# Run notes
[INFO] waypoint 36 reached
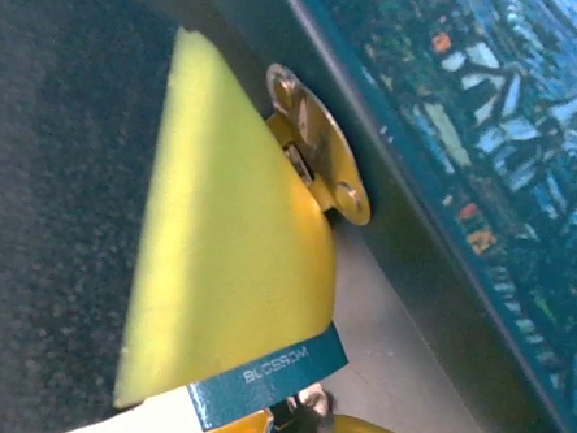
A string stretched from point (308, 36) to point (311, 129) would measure 1.3 cm.
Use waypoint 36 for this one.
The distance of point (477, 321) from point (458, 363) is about 1.4 cm.
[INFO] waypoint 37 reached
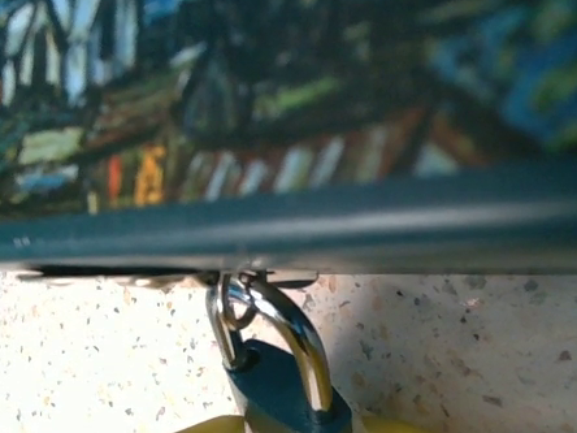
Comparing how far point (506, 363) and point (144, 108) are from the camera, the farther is point (506, 363).
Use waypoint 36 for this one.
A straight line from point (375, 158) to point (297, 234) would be 1.9 cm long.
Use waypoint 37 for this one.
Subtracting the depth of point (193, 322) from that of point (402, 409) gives -3.7 cm.
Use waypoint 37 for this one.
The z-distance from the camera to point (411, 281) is 9.7 cm.
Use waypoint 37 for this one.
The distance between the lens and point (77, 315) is 16.3 cm.
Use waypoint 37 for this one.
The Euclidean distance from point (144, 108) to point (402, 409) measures 8.3 cm.
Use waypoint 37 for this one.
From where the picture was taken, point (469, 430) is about 8.7 cm away.
